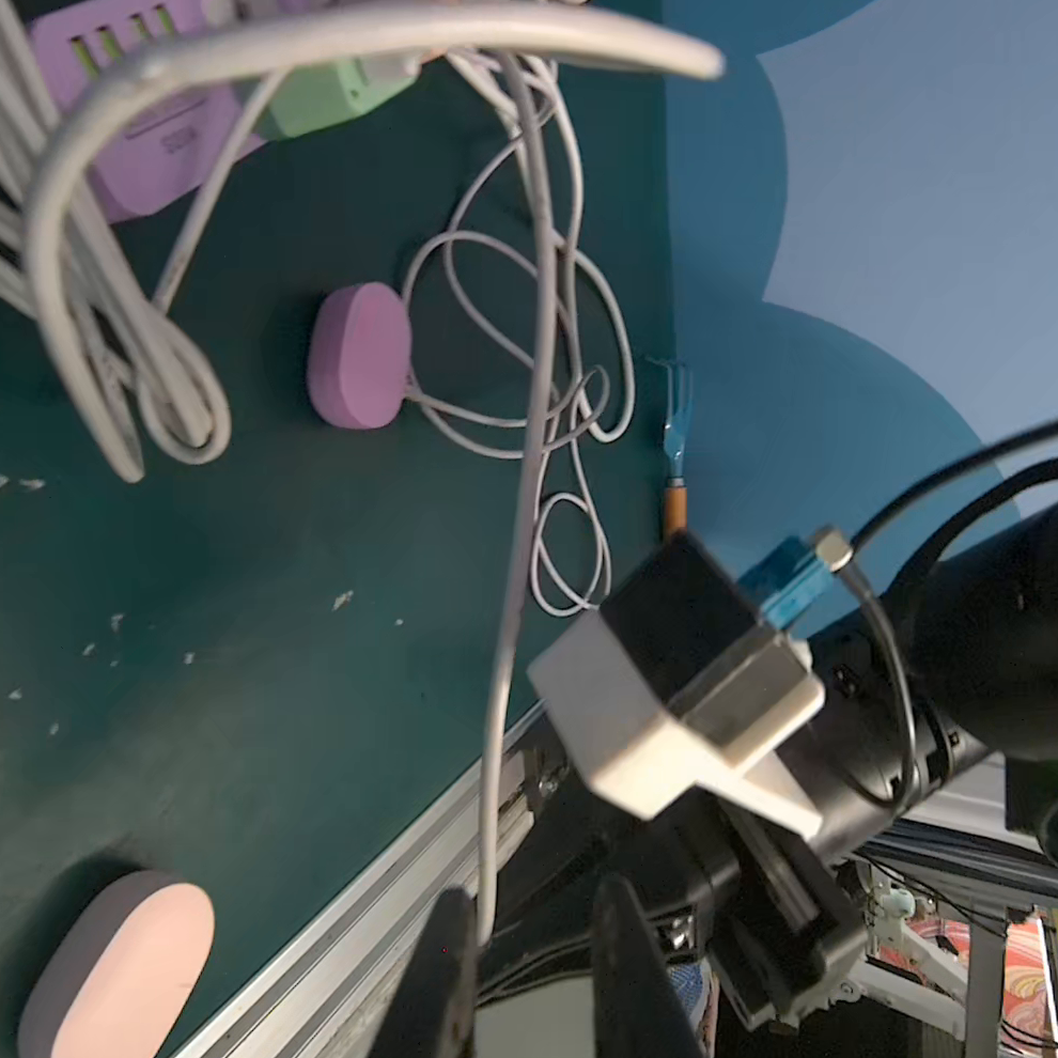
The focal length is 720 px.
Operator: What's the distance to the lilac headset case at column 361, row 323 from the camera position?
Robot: 300 mm
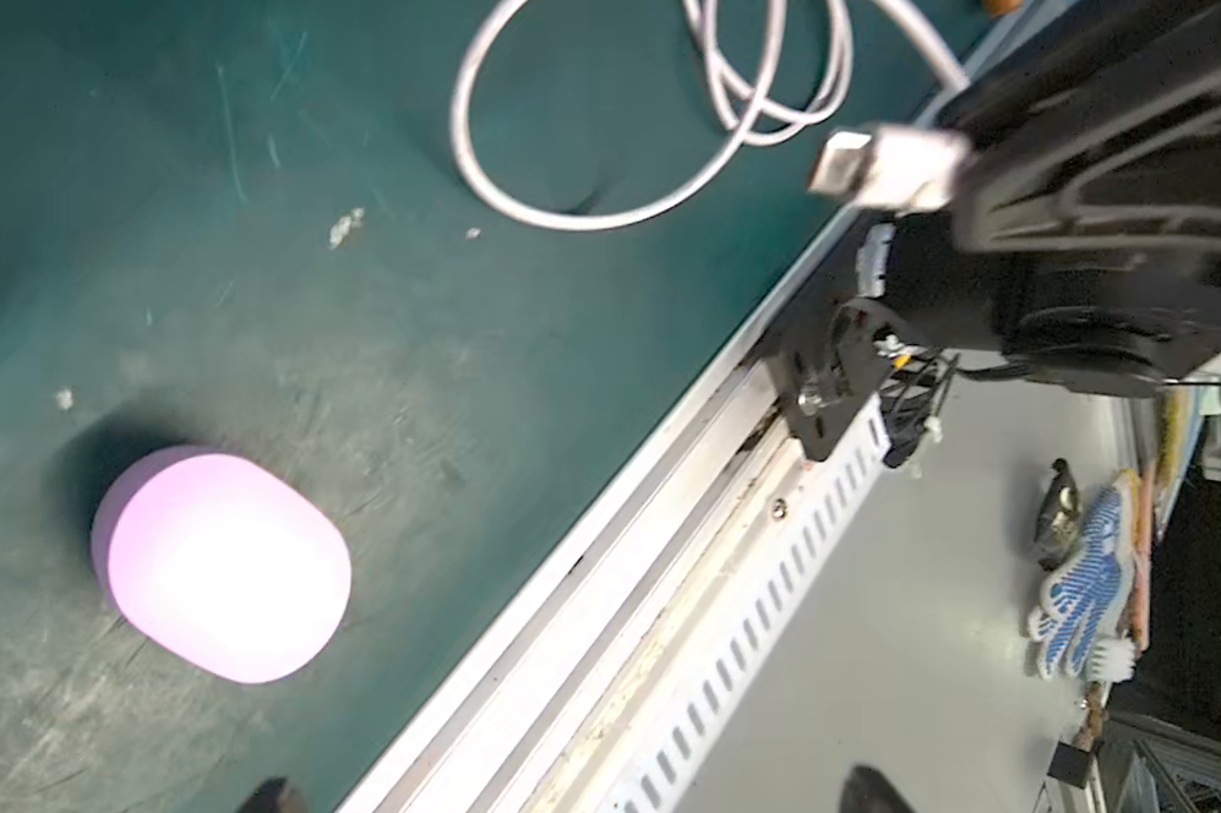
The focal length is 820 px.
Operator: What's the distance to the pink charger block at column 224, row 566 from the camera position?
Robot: 183 mm
